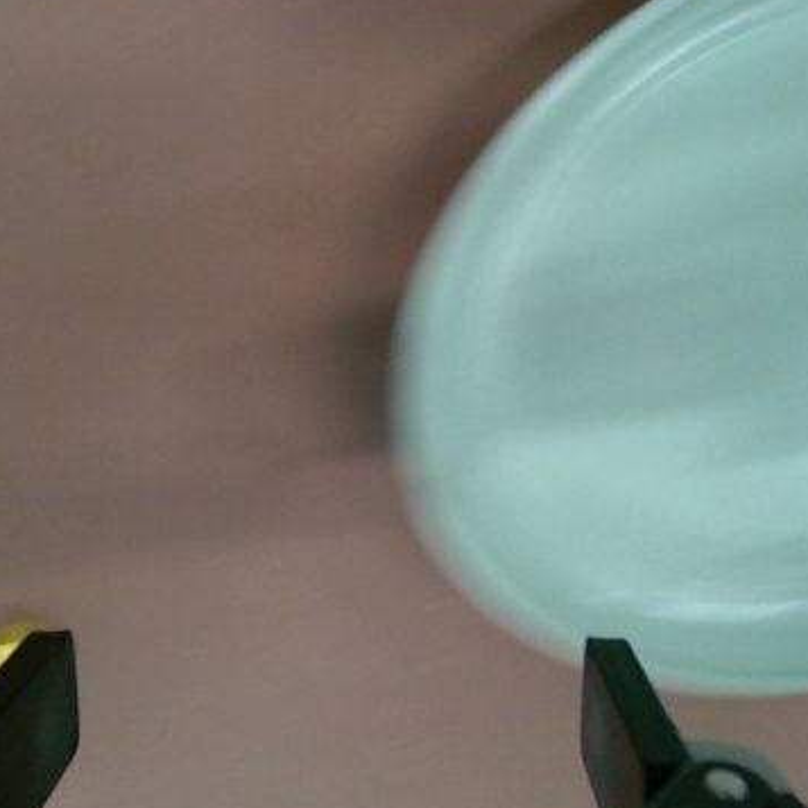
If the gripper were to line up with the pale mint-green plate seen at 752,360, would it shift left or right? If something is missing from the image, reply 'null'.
Right.
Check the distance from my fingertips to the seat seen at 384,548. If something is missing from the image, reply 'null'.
null
